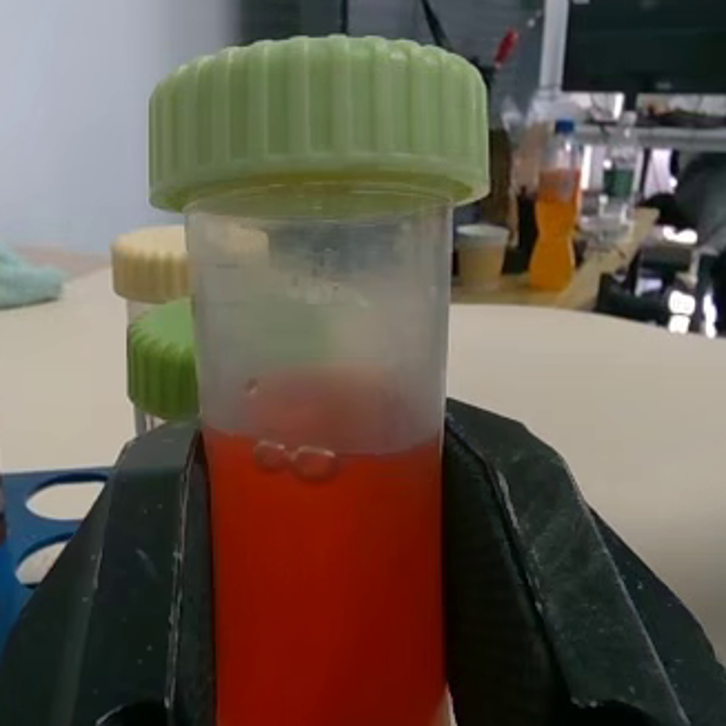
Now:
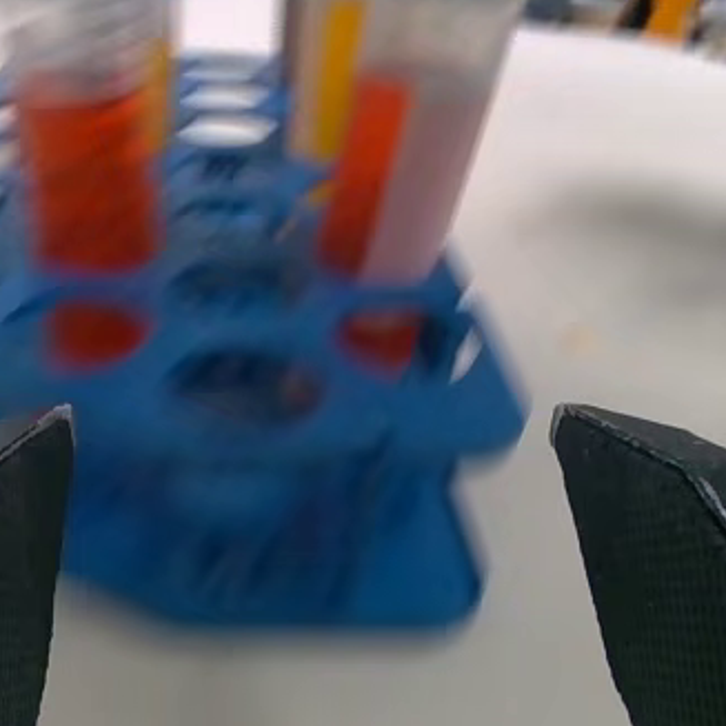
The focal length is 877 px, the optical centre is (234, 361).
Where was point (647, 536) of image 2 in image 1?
on the gripper
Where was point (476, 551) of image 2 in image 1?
out of view
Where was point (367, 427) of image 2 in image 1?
out of view
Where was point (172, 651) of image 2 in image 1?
out of view
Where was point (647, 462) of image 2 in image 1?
on the gripper
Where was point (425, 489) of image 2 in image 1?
out of view
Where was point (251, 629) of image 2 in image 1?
out of view
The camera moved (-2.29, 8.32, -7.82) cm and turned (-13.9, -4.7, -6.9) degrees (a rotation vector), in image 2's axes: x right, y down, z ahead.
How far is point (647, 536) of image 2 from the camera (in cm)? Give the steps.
In image 1: it moves with the camera, so can't triangulate
Estimated depth ≈ 8.1 cm
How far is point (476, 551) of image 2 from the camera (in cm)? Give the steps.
In image 1: out of view, so can't triangulate
Estimated depth ≈ 17.8 cm
